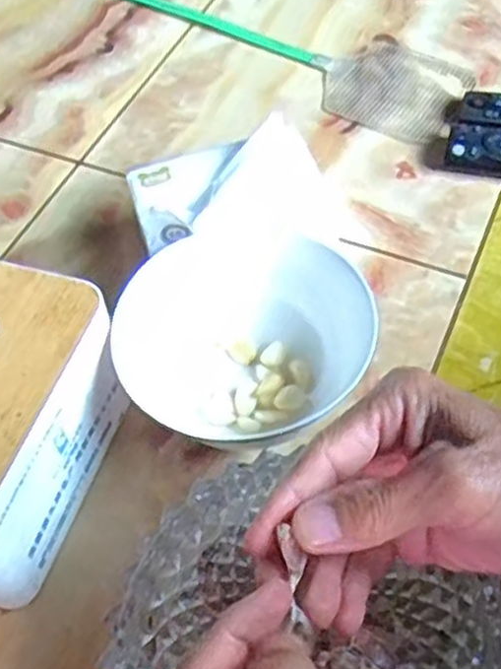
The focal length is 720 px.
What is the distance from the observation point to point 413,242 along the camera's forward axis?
50.3cm

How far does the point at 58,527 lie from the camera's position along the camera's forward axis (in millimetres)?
390

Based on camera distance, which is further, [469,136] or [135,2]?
[135,2]

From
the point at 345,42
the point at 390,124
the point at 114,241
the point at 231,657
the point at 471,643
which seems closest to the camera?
the point at 231,657

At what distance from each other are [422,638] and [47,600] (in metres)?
0.194

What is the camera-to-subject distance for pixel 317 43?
64.8 cm

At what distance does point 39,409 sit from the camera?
0.345m

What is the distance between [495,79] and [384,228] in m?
0.195

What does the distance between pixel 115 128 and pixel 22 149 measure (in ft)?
0.254

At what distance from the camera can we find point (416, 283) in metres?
0.484

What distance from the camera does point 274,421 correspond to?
1.306ft

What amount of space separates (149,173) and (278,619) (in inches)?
11.90

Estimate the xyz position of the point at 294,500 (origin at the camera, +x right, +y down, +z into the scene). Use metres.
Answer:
(0.017, 0.062, 0.269)

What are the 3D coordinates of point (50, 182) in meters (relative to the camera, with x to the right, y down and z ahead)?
(-0.157, -0.119, 0.573)

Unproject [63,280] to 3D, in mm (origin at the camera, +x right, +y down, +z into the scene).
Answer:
(-99, -29, 384)

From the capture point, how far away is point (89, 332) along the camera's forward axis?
37.2 cm

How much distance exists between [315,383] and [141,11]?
454 millimetres

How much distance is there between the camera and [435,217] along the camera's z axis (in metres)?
0.517

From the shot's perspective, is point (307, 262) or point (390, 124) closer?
point (307, 262)

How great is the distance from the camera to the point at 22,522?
1.147ft

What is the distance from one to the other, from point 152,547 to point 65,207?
0.962ft

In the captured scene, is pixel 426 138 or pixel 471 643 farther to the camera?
pixel 426 138

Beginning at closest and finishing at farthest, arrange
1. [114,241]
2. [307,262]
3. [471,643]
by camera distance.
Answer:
[471,643] → [307,262] → [114,241]
